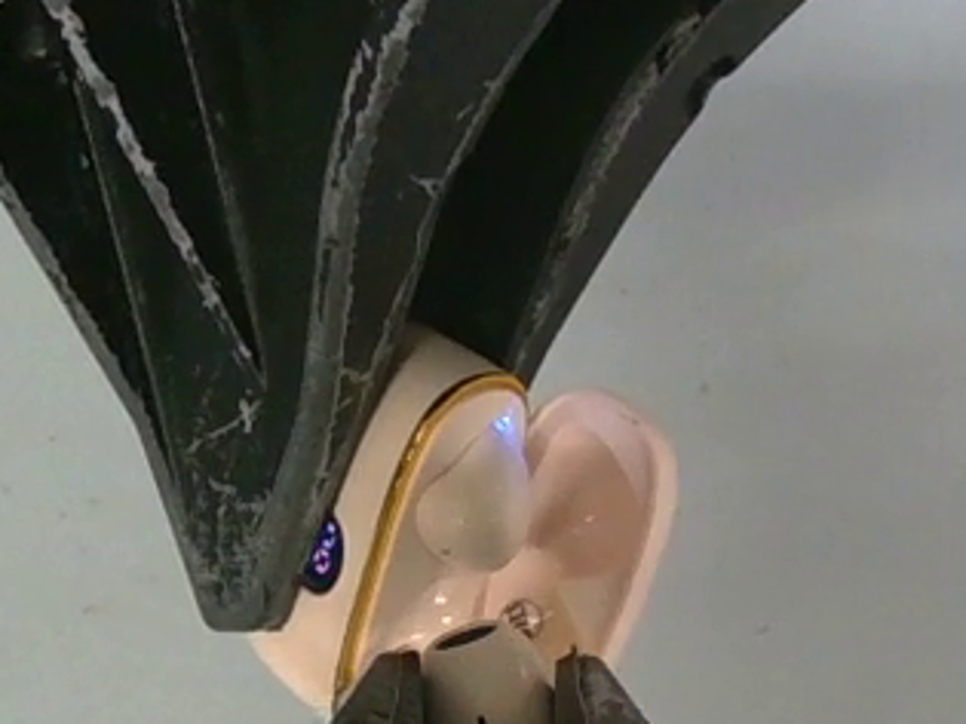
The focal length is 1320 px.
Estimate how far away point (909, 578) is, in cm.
62.2
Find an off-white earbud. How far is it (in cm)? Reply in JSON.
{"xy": [489, 700], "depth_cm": 14.3}
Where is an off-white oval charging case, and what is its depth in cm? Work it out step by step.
Position in the image: (489, 480)
Endpoints: (341, 487), (627, 635)
Size in pixels = sqrt((627 - 341)**2 + (635 - 487)**2) = 322 px
Real size ~ 4.2 cm
Distance from the camera = focal length * real size / size in pixels = 1320 * 4.2 / 322 = 17.2 cm
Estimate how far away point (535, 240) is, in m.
0.16
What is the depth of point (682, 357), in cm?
53.3
